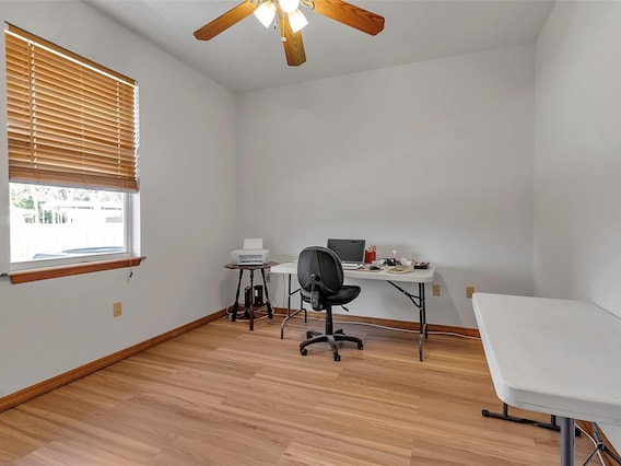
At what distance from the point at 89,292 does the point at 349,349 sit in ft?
6.67

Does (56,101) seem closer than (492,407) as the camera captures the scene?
No

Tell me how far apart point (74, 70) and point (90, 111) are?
0.26 metres

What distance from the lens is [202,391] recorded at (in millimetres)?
2066

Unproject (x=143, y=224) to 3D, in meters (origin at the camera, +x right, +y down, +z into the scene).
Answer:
(-1.41, -0.07, 2.74)

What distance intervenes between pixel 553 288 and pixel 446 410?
116 cm

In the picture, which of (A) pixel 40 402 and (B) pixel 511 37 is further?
(B) pixel 511 37

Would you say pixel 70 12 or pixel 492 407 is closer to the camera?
pixel 492 407

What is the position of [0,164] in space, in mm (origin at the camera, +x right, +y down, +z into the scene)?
(-1753, -388, 1861)

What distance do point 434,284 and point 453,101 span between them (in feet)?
5.77

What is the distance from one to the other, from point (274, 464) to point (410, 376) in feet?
3.77

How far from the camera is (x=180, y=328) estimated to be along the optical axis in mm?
3107

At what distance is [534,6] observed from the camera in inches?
85.3

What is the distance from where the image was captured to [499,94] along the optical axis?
2.76 m

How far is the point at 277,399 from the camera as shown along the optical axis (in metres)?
1.93

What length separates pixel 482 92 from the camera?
2809 mm

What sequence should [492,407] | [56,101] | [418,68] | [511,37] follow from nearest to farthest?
[492,407] → [56,101] → [511,37] → [418,68]

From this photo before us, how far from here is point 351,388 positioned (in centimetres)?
204

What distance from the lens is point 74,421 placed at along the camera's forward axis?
1.77 m

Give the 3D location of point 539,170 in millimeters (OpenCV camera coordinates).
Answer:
(1892, -519, 2507)

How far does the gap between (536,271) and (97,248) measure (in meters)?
3.57

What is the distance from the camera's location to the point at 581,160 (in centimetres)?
170

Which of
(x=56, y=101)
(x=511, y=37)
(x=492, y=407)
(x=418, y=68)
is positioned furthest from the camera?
(x=418, y=68)
